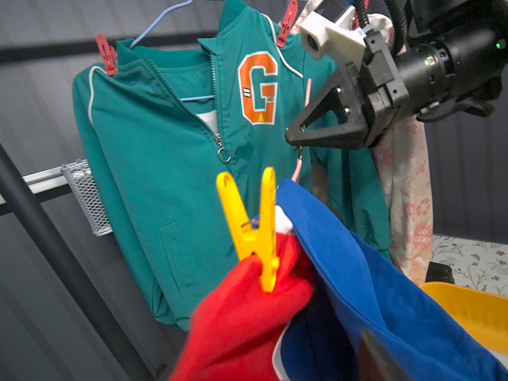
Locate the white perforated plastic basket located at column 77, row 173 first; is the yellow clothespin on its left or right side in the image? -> right
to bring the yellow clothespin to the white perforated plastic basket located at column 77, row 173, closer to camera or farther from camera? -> farther
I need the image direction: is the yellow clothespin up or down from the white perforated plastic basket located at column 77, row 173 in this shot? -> down
